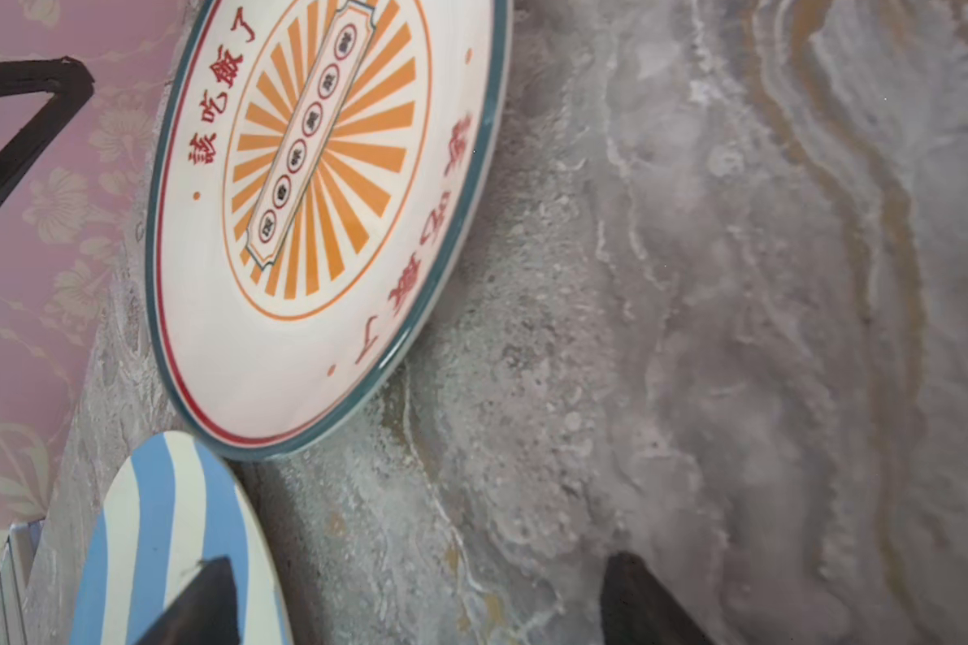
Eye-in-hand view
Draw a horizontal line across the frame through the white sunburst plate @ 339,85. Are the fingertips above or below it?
below
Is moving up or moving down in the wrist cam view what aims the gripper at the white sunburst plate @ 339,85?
up
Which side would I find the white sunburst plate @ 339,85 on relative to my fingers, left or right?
left
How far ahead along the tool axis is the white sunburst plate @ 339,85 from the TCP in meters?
0.145 meters
